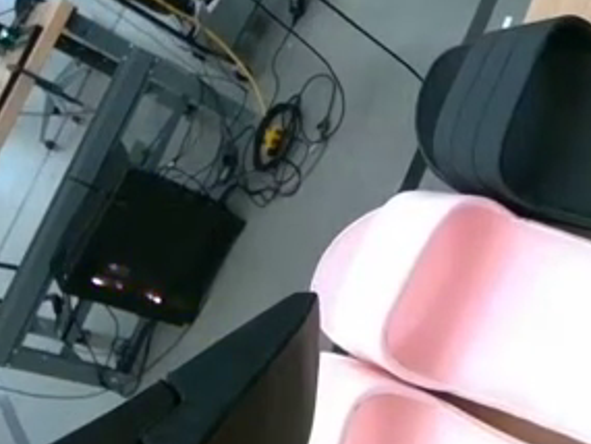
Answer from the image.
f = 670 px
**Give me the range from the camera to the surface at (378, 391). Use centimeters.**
30.4

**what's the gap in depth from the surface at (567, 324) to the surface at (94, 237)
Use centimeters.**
208.6

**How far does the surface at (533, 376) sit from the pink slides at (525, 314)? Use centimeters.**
2.8

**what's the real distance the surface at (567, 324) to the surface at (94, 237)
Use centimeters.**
222.3

